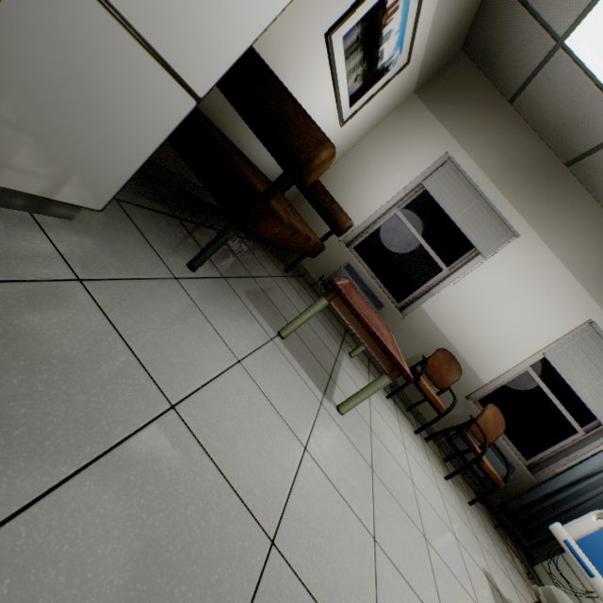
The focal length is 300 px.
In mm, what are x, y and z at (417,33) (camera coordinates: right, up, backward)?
(1076, 2478, -2787)

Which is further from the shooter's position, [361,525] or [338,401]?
[338,401]

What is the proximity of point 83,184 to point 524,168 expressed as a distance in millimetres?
4552

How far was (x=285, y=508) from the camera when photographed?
1029 mm

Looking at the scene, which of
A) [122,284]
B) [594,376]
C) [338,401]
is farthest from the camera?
[594,376]

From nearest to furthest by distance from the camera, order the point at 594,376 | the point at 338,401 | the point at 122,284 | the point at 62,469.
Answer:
the point at 62,469 → the point at 122,284 → the point at 338,401 → the point at 594,376

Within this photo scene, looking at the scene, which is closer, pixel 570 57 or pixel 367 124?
pixel 570 57

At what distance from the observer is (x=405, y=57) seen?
297 centimetres

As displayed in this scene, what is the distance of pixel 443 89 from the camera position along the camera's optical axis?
12.5ft

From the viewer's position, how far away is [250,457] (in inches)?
41.5

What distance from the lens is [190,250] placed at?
5.90 feet

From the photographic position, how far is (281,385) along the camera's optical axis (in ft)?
5.23

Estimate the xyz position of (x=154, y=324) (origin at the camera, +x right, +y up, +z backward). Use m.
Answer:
(-0.54, -0.08, -1.10)

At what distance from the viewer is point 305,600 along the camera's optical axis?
86 centimetres

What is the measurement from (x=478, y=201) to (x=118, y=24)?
162 inches

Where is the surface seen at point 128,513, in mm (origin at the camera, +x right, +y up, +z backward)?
(-370, -455, -645)

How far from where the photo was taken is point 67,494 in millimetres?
584

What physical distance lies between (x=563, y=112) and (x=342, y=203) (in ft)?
8.10

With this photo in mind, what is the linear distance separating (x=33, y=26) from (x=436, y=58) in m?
4.24

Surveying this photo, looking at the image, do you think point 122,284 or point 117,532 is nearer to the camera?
point 117,532

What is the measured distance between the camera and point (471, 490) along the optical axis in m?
4.03

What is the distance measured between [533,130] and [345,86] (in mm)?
2576

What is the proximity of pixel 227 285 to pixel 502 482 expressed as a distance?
11.6ft
